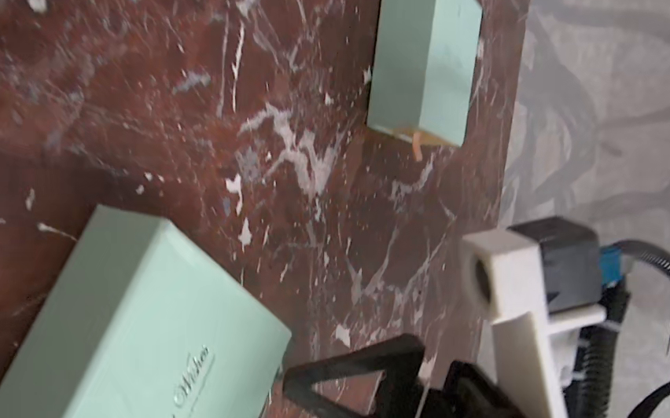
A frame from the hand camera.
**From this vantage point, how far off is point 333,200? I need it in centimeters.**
about 32.1 cm

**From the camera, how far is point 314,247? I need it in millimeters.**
about 308 mm

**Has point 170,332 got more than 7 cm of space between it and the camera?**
yes

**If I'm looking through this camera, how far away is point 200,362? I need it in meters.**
about 0.178 m

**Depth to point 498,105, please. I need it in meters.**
about 0.629 m

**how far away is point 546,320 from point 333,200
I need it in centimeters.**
about 14.3 cm

